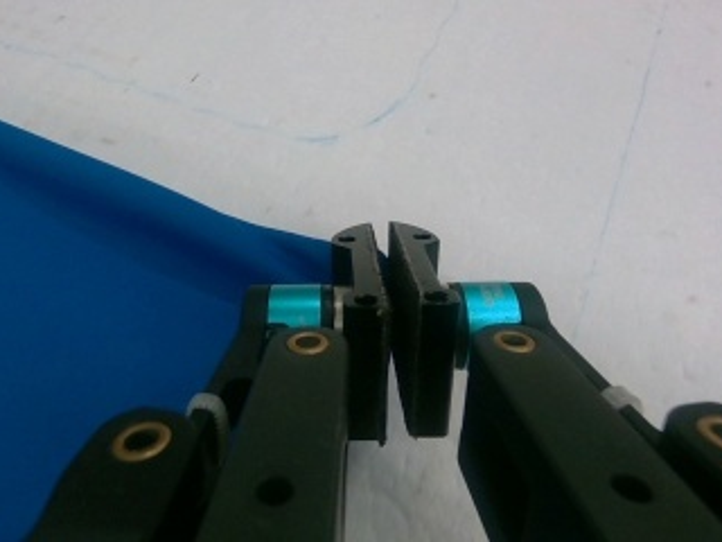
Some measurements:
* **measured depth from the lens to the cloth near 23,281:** 13.4 centimeters.
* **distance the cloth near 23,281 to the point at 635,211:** 17.7 centimeters.
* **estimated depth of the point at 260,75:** 17.7 centimeters.
